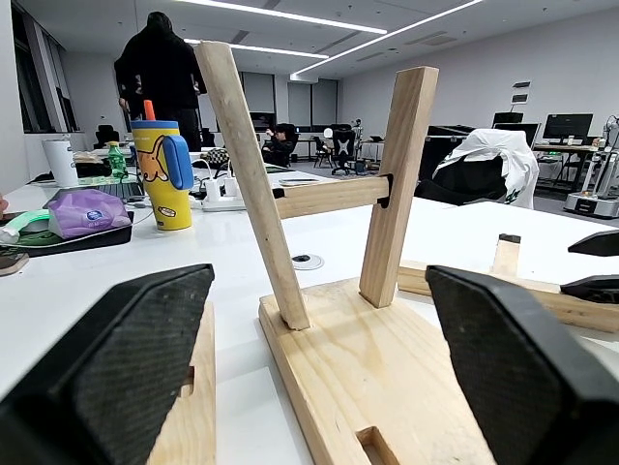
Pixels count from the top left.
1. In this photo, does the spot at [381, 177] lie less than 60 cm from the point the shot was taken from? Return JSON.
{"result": true}
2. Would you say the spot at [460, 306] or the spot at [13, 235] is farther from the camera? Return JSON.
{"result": "spot at [13, 235]"}
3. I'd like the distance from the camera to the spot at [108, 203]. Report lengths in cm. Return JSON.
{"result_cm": 62.4}
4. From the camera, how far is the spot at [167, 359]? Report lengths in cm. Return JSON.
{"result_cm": 6.9}
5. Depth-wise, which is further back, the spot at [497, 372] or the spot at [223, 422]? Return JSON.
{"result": "spot at [223, 422]"}
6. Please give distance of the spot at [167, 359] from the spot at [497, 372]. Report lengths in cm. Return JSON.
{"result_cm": 7.4}
